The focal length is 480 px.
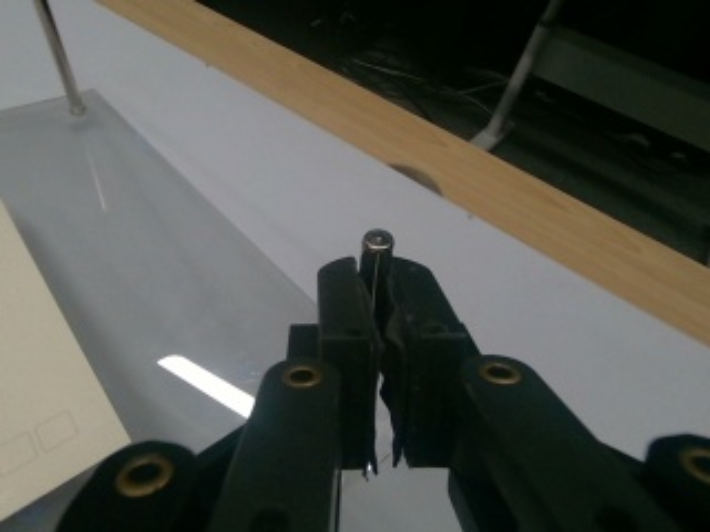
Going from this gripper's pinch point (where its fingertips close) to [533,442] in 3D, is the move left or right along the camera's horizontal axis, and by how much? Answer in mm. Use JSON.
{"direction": "right", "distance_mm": 19}

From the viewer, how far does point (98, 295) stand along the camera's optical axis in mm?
188

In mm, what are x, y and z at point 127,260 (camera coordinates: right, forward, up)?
(-98, 202, 2)

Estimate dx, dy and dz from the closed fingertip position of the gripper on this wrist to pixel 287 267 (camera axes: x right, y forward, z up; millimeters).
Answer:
(-33, 107, 6)

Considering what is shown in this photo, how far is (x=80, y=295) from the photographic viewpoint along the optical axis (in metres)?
0.186

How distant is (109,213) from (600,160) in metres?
1.859

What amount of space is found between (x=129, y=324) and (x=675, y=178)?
2.043 metres

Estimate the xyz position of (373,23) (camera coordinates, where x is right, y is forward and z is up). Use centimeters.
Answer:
(6.5, 172.3, 86.8)

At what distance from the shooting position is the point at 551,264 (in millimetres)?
261

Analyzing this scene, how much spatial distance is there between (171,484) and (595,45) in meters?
1.666

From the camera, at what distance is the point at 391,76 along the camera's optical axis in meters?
1.829

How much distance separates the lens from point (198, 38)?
0.382m

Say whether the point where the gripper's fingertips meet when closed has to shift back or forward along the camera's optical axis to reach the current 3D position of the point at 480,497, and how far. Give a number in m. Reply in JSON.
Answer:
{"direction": "back", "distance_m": 0.045}

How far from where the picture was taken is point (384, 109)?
37.0cm

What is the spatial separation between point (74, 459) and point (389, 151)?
259 mm

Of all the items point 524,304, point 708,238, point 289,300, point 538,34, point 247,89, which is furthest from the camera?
point 708,238

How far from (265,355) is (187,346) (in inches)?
1.18

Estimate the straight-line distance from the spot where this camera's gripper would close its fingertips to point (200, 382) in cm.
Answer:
9.3

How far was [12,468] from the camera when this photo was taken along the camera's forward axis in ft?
0.465

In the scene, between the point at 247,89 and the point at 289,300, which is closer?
the point at 289,300

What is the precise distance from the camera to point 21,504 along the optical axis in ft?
0.448

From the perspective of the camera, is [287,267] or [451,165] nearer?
[287,267]

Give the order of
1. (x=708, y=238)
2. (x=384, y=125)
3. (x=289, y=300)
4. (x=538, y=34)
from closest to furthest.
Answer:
(x=289, y=300), (x=384, y=125), (x=538, y=34), (x=708, y=238)

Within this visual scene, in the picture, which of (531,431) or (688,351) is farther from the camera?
(688,351)

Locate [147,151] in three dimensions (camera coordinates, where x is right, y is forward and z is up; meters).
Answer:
(-0.111, 0.250, 0.061)

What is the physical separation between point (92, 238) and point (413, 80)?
180.3 cm

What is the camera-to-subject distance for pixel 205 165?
0.253 m
